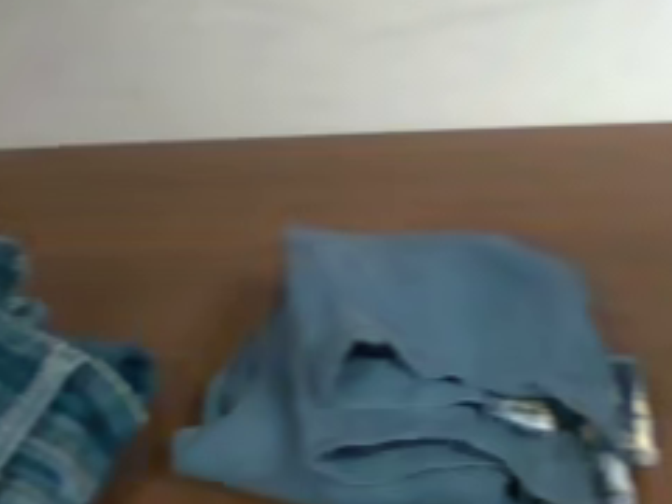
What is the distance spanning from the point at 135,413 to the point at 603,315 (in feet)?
0.720

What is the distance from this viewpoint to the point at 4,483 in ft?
1.034

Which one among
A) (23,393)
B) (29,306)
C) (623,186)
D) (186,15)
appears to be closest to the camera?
(23,393)

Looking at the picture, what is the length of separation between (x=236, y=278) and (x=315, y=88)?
7.41 inches

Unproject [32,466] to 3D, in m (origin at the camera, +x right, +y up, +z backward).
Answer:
(-0.103, -0.073, -0.320)

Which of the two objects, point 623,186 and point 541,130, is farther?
point 541,130

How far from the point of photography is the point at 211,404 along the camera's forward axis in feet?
1.212

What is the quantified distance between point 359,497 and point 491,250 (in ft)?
0.424

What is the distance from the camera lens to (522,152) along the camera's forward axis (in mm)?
589

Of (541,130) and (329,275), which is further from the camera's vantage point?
(541,130)

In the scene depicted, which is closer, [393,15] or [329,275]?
[329,275]

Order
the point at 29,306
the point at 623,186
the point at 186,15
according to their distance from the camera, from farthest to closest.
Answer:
the point at 186,15 → the point at 623,186 → the point at 29,306

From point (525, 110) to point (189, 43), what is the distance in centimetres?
22.8

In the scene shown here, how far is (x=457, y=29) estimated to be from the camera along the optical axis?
593 millimetres

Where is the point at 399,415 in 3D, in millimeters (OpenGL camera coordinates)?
(22, -56, -310)

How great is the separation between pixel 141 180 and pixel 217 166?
4.8cm

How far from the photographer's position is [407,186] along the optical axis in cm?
55.9

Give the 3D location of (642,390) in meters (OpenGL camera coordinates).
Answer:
(0.122, -0.055, -0.351)

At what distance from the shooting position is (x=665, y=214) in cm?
50.6

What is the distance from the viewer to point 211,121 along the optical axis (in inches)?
24.90

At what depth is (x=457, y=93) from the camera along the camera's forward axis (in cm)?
61.6

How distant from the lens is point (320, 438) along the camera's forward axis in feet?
1.016

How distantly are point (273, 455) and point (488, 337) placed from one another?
9.3cm
